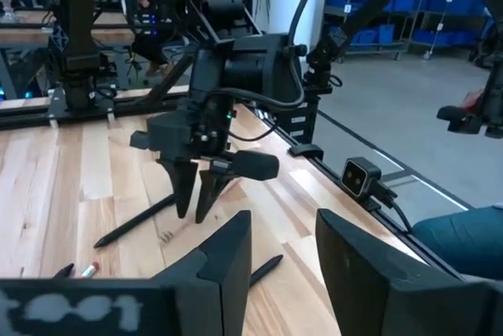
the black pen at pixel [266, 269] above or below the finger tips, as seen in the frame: Below.
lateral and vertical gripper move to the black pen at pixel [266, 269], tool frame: Left: 0.2 centimetres, down: 15.7 centimetres.
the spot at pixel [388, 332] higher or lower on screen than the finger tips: Lower.
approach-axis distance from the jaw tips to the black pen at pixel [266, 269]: 17.5 centimetres.
